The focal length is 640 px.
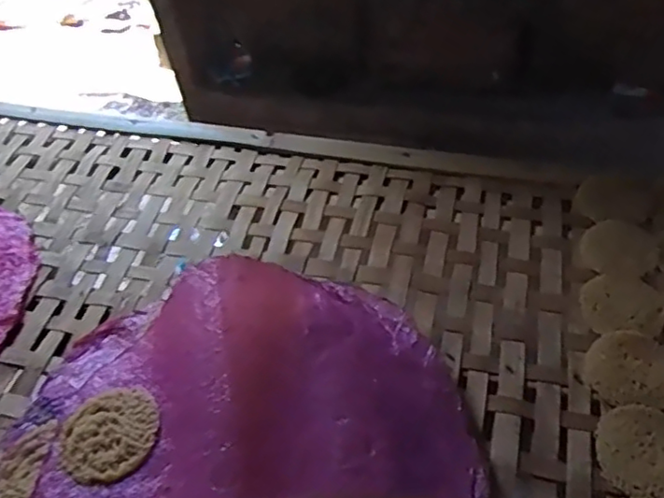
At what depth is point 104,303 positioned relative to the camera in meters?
0.67

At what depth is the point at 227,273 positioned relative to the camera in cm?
54.6

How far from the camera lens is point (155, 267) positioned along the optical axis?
0.70 meters

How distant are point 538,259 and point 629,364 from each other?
5.69 inches

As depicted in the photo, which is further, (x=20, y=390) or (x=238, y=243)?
(x=238, y=243)

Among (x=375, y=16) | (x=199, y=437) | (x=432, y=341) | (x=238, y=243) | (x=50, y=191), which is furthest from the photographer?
(x=375, y=16)

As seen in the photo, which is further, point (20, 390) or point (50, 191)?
point (50, 191)

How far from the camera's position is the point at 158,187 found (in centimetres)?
78.7

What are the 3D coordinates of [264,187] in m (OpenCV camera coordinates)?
(-0.081, -0.075, 0.772)

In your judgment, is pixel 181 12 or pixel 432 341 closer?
pixel 432 341

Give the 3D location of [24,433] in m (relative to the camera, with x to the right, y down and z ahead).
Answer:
(-0.252, 0.152, 0.538)

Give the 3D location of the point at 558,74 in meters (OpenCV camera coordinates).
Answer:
(0.355, -0.273, 0.973)

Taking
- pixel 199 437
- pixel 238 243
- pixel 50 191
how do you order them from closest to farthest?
pixel 199 437 < pixel 238 243 < pixel 50 191

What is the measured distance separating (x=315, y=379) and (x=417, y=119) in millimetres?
604

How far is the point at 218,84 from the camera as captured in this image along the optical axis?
1086 mm

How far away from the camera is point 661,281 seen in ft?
2.02

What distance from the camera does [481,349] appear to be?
1.979ft

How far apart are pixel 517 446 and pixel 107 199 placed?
0.54 metres

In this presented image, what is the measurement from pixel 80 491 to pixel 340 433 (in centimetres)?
19.6

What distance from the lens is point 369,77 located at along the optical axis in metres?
1.04

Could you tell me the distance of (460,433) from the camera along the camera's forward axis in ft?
1.73

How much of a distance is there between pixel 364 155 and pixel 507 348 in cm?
30.5

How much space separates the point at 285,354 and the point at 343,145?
1.155ft
